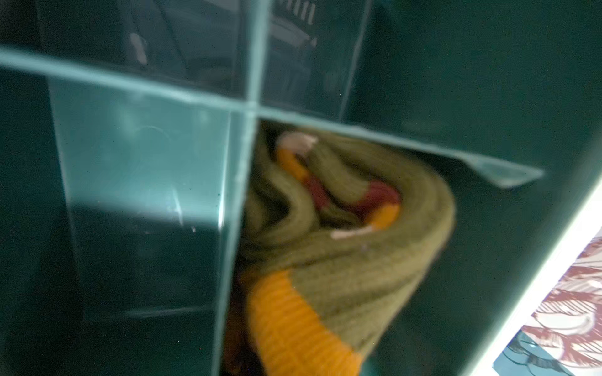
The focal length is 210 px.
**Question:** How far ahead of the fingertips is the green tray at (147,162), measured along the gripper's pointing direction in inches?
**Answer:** ~0.9 in

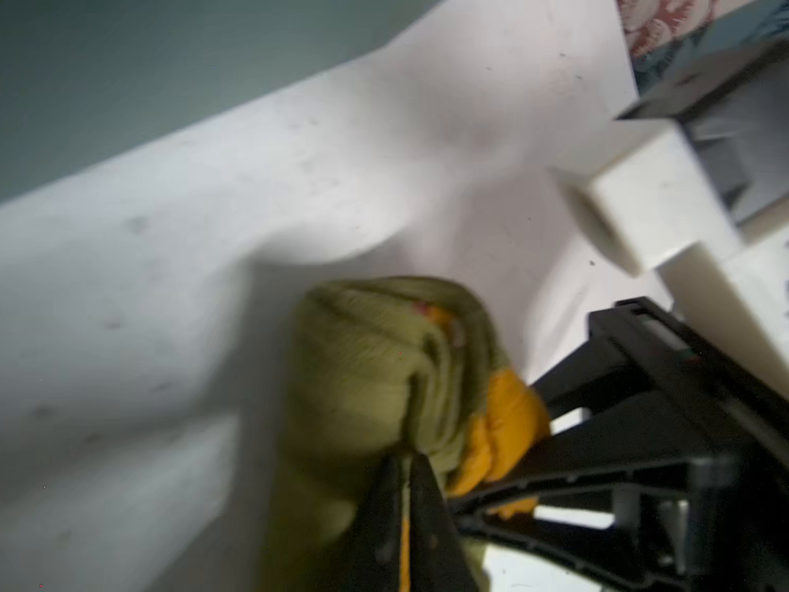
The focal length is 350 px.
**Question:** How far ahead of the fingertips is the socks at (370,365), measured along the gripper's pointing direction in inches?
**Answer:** ~0.2 in

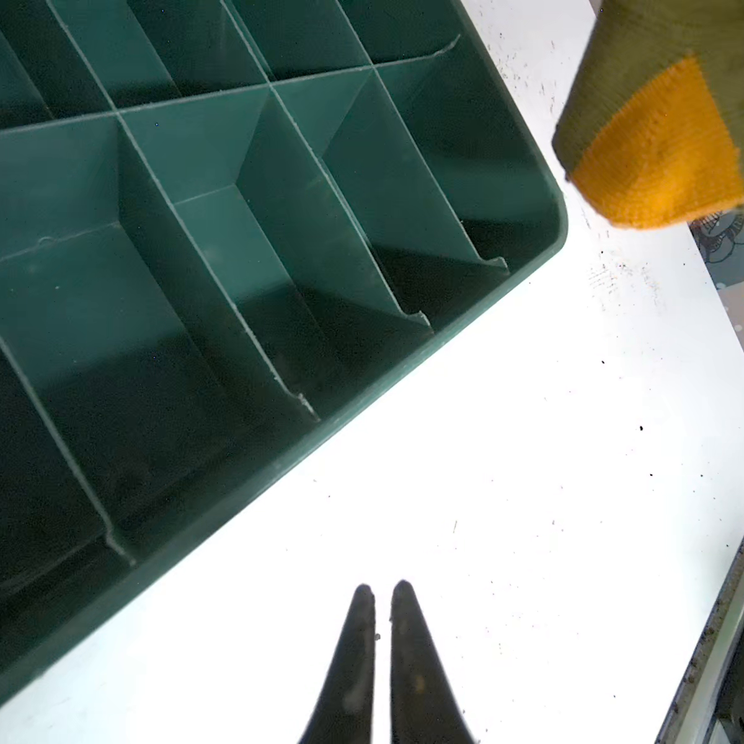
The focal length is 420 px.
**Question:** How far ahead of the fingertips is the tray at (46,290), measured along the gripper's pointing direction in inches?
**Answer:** ~4.1 in

